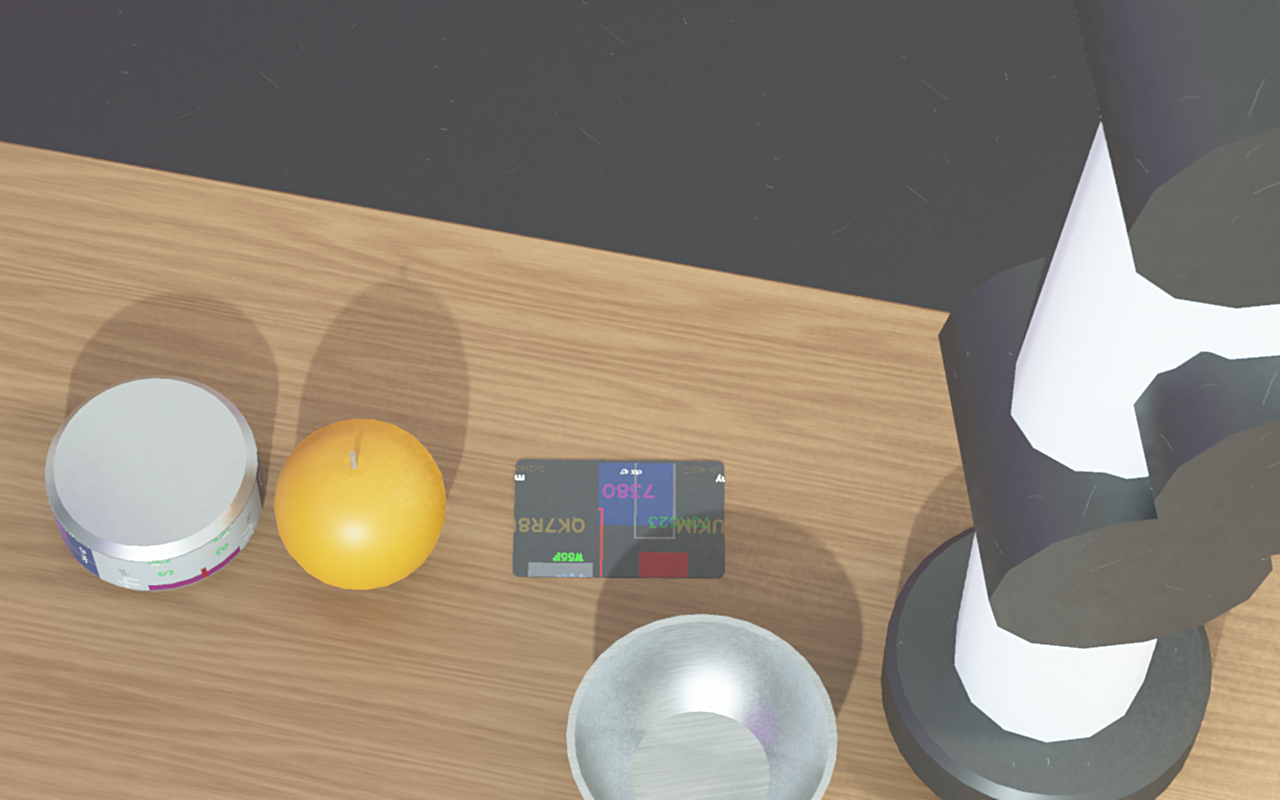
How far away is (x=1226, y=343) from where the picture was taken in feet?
3.195

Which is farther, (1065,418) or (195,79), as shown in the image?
(195,79)

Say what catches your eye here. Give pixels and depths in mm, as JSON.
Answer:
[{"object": "can", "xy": [155, 482], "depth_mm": 1291}]

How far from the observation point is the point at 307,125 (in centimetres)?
222.0

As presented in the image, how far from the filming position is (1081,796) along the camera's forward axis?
1225 millimetres

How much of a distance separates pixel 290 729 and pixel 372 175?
0.966 metres

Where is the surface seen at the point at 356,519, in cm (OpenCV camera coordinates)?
(-11.0, 4.6, 125.7)

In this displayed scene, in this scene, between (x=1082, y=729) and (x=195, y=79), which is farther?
(x=195, y=79)

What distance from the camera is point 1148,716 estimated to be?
1.241 metres

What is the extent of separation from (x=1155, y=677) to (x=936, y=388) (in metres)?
0.170

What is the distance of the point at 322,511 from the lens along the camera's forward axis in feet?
4.131

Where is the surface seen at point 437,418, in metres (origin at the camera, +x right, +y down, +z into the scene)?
(-0.084, 0.008, 1.346)

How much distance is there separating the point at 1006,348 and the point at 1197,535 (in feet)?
0.344

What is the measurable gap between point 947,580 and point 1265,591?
0.449ft

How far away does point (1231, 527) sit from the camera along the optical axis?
1.023 m

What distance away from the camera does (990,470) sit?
1.085m

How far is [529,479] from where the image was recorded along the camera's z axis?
4.366 feet

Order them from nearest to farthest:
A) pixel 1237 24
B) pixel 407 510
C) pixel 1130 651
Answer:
pixel 1237 24, pixel 1130 651, pixel 407 510
